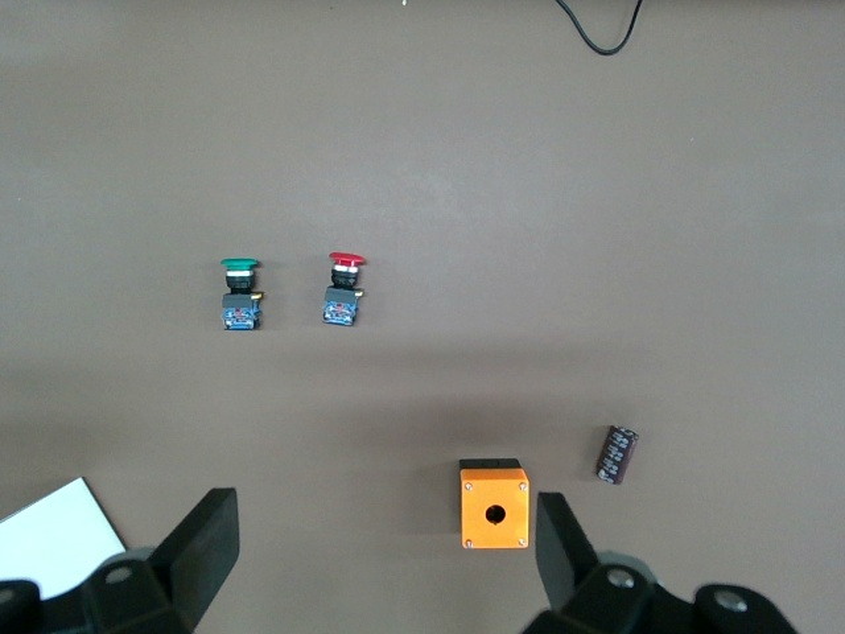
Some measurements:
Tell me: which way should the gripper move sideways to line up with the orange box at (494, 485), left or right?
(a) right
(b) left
a

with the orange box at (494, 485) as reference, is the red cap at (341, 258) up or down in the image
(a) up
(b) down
a

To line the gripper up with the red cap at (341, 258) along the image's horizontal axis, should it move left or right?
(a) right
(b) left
b

